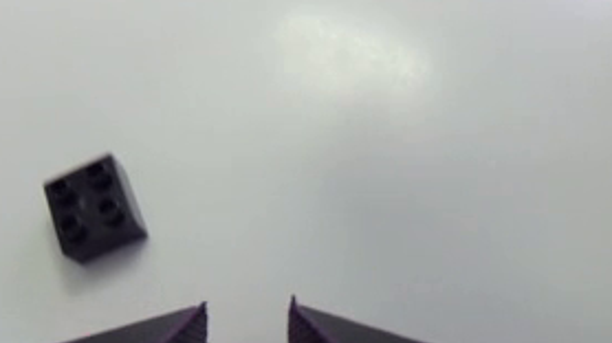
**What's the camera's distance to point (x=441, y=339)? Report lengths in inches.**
7.2

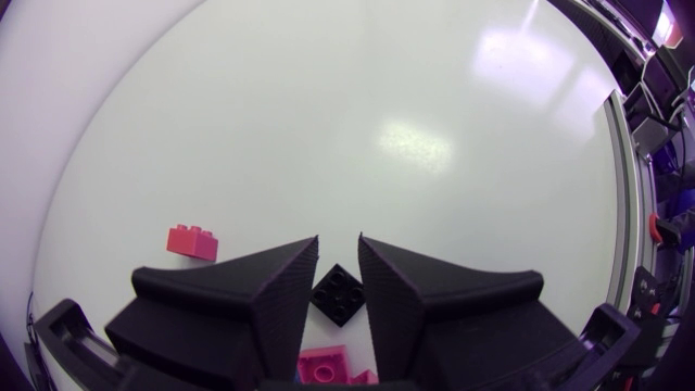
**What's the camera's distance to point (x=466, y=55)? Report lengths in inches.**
9.6

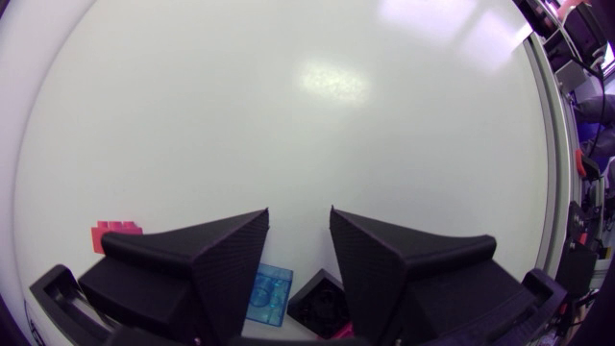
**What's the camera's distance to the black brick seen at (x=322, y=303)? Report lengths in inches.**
3.8

